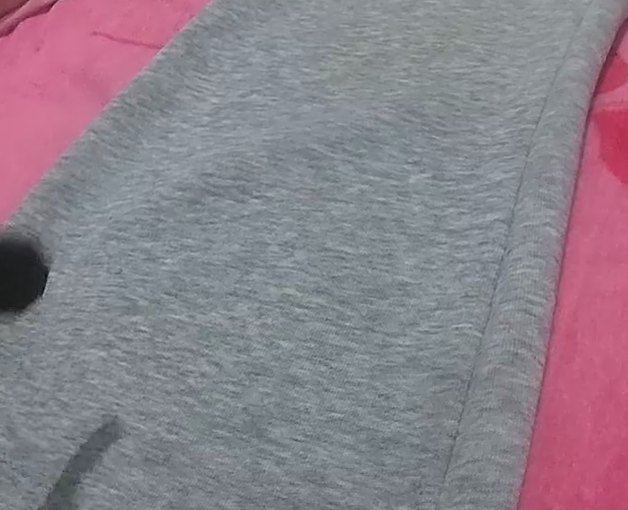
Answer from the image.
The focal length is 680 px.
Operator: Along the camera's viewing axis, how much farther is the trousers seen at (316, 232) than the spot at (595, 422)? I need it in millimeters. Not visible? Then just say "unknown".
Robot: About 60 millimeters.
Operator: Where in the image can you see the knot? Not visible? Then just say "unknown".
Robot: unknown
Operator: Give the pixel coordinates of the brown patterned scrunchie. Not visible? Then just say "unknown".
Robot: unknown
